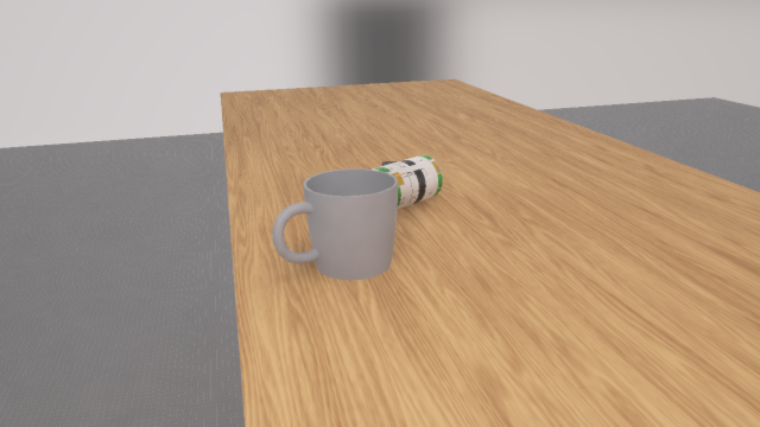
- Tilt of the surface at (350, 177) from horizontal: 89°
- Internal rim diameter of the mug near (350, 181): 8.0 centimeters
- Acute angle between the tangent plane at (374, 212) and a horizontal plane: 87°
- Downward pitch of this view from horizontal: 20°
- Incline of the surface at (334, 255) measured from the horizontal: 83°
